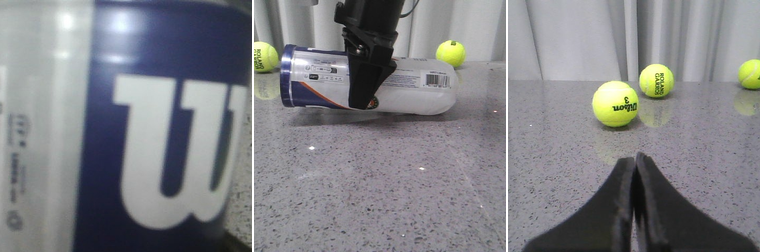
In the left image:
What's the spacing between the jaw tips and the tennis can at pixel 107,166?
5.9 centimeters
